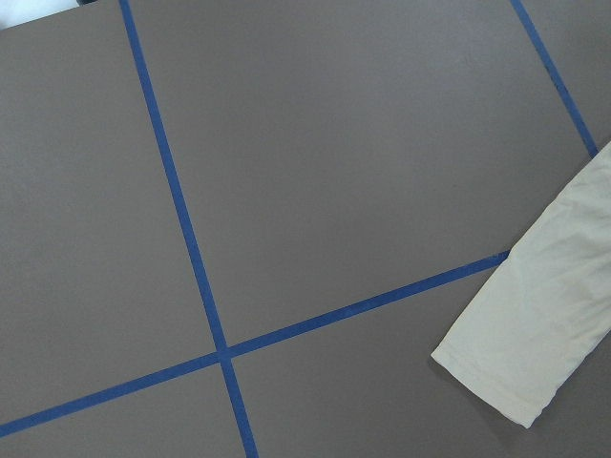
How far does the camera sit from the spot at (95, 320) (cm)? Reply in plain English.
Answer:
Looking through the camera, the spot at (95, 320) is about 40.2 cm away.
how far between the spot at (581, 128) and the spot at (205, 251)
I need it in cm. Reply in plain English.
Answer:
Going straight from the spot at (581, 128) to the spot at (205, 251) covers 39.0 cm.
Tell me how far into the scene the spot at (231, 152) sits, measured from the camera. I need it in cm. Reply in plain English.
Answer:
The picture puts the spot at (231, 152) at a depth of 43.8 cm.
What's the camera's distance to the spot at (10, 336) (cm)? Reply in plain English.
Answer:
The spot at (10, 336) has a depth from the camera of 39.9 cm.
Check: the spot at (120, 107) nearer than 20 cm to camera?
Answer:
no
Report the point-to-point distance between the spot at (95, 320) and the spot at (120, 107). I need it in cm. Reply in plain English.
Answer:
From the spot at (95, 320) to the spot at (120, 107) it is 21.2 cm.
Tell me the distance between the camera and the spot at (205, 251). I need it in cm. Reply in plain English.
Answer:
From the lens, the spot at (205, 251) is about 41.6 cm away.
